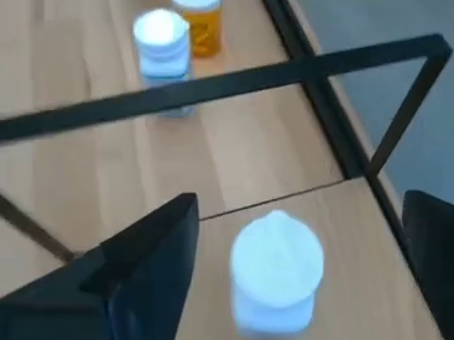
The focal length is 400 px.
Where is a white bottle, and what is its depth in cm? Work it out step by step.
Location: (161, 29)
Endpoints: (137, 50), (190, 43)
Size in pixels = sqrt((190 - 137)^2 + (50 - 43)^2) = 53 px
Actual size: about 4.0 cm
Depth = focal length * actual size / size in pixels = 400 * 4.0 / 53 = 30.2 cm
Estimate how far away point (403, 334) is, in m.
0.23
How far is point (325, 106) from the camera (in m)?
0.35
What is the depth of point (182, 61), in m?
0.31
